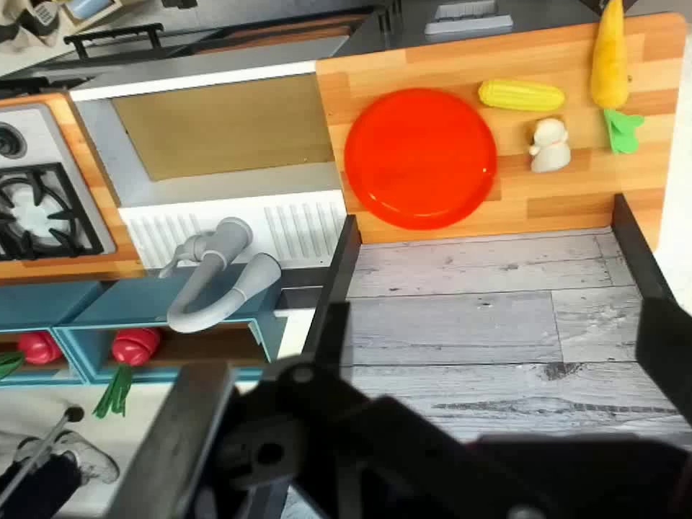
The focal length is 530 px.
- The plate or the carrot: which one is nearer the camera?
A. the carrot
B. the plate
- A. the carrot
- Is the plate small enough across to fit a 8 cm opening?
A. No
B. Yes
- A. No
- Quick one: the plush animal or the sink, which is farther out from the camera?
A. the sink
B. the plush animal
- A. the sink
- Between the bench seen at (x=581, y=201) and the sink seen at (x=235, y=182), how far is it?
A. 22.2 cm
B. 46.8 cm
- B. 46.8 cm
